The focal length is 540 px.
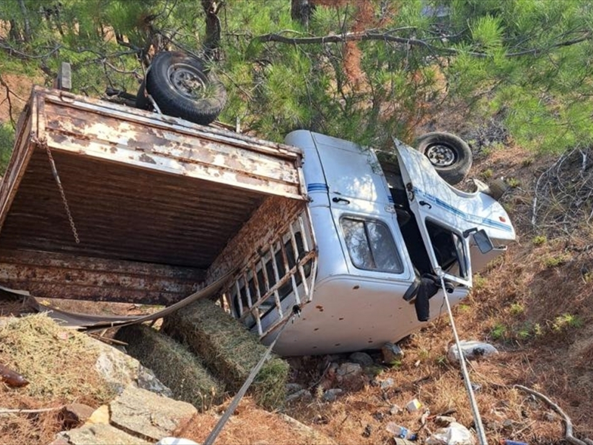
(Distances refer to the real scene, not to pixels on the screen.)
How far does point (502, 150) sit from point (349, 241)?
9.00 metres

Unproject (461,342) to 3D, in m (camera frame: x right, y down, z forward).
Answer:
(2.66, 1.94, 8.70)

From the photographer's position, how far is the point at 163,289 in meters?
8.31

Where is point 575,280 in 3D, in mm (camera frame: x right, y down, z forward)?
(4649, 964, 8950)

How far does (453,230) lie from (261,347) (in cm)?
297

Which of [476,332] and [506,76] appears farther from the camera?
[476,332]

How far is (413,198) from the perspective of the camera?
690 centimetres

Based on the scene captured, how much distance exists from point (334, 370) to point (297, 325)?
5.52 feet

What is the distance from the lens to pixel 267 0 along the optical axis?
344 inches

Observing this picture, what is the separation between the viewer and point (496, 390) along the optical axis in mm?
7169

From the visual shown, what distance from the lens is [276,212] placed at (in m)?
6.75

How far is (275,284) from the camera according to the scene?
6587 millimetres

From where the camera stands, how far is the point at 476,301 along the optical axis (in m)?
9.94

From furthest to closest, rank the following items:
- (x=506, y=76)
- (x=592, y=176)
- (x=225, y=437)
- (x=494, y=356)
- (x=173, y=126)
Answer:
(x=592, y=176)
(x=494, y=356)
(x=506, y=76)
(x=173, y=126)
(x=225, y=437)

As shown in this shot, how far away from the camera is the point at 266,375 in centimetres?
577

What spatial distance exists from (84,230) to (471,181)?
6.41 meters

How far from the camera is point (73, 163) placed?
558 centimetres

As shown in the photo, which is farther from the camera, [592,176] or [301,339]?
[592,176]

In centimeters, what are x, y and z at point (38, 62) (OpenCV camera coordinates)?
(-368, -228, 768)

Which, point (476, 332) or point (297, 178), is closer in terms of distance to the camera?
point (297, 178)

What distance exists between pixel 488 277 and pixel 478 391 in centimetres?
364

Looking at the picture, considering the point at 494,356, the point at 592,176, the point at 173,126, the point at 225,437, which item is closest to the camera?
the point at 225,437

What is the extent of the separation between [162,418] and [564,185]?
33.1 ft
